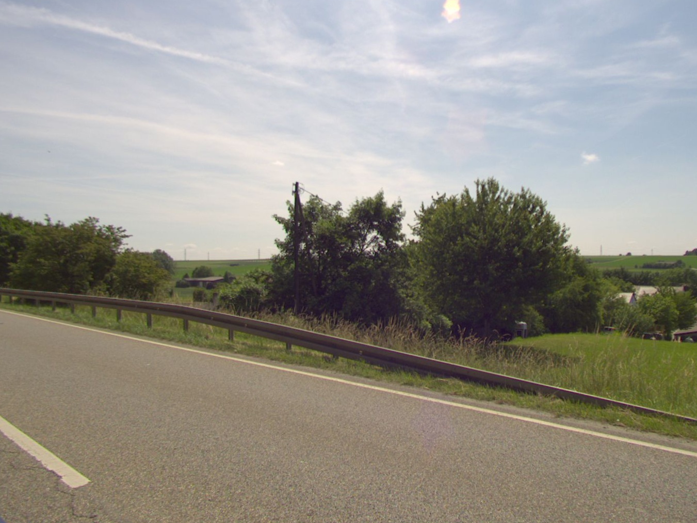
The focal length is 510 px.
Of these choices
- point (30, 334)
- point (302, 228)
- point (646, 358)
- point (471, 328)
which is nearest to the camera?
point (30, 334)

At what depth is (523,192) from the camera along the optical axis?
25335 mm

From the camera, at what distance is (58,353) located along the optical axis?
32.3ft

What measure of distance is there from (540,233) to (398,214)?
13.3m

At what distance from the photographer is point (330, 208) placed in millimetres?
36802

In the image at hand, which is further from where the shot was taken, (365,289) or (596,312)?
(596,312)

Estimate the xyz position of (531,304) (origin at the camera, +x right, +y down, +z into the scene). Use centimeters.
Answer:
(950, 214, 2598)

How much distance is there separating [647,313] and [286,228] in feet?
150

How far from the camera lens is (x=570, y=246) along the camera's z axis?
24269 millimetres

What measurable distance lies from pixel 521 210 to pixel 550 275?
3.53 meters

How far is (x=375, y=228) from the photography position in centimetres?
3439

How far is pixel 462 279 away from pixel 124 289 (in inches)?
635

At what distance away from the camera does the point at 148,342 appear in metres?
11.7

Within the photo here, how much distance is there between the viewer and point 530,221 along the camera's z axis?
23361 millimetres

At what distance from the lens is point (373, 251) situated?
116 feet

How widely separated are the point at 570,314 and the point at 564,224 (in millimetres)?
43810

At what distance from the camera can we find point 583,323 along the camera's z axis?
2826 inches

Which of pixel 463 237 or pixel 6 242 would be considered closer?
pixel 463 237

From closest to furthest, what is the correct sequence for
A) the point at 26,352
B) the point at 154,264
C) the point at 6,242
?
1. the point at 26,352
2. the point at 154,264
3. the point at 6,242

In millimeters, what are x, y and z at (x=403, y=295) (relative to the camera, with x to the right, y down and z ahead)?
(3573, 2121, 33080)

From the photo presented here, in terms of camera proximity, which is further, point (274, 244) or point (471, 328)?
point (471, 328)

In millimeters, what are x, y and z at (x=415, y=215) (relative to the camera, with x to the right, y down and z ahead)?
(7094, -4748, 53601)

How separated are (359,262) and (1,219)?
58192mm
